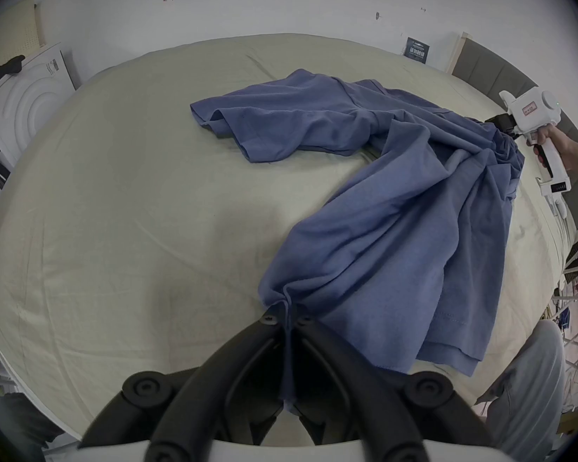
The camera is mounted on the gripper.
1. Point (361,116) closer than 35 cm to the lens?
Yes
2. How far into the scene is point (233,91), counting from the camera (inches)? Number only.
8.5
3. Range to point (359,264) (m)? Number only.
0.126
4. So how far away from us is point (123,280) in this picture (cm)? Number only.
10.8
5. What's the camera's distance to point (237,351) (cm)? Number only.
6.6
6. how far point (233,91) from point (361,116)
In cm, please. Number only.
17.0
